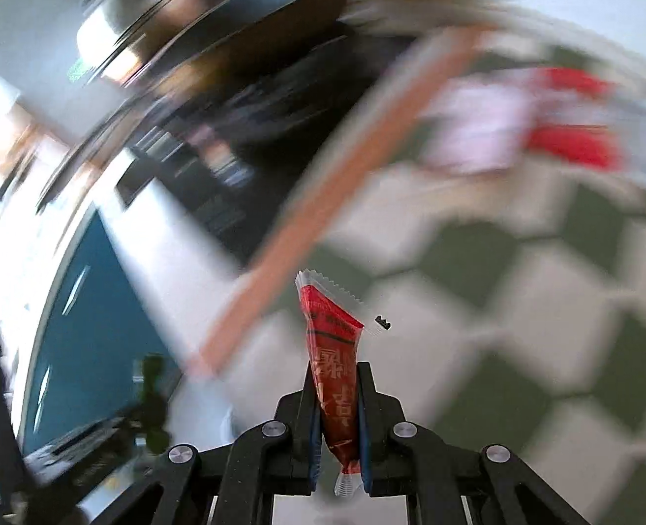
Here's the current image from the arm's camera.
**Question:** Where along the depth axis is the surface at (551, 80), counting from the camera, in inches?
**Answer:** 7.8

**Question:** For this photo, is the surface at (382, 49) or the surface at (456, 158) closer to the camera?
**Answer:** surface at (456, 158)

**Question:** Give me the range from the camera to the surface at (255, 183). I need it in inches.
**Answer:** 11.0

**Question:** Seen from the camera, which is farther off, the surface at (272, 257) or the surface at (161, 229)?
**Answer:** surface at (161, 229)

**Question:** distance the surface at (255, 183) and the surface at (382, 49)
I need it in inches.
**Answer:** 9.1

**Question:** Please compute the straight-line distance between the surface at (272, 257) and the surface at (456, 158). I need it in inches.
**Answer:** 6.4

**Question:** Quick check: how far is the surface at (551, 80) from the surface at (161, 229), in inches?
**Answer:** 18.2

